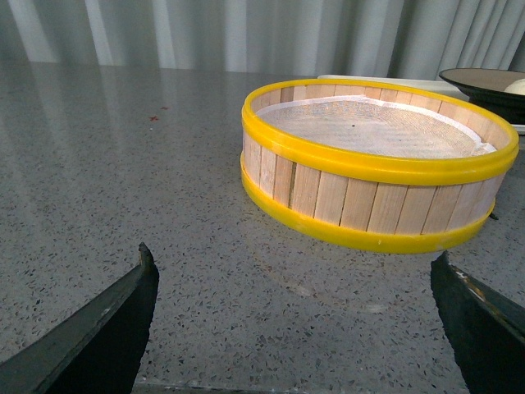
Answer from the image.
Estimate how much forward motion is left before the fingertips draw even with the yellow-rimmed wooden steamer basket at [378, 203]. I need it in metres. Still 0.095 m.
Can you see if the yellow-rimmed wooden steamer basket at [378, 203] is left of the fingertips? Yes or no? No
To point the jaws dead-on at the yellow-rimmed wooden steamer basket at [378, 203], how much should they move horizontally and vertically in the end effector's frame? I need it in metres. It's 0.062 m right and 0.031 m down in the gripper's frame.
